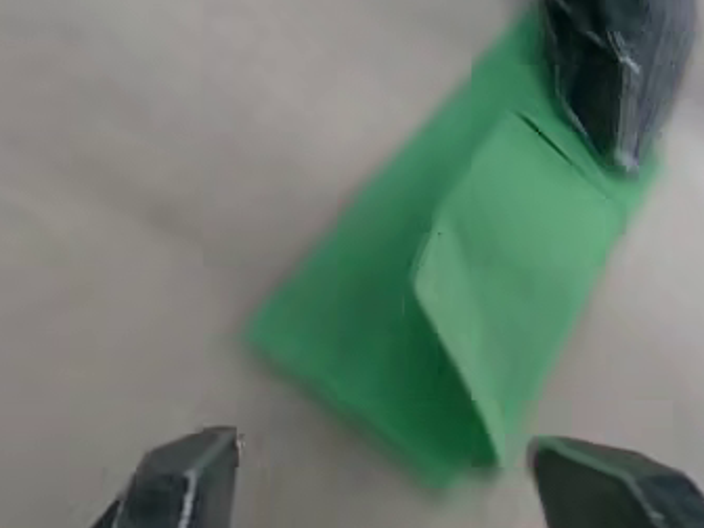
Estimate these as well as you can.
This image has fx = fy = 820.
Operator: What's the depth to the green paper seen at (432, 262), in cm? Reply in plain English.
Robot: Measured from the camera, the green paper seen at (432, 262) is 12.9 centimeters away.
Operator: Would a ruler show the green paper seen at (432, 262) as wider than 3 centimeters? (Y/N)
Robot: Y.
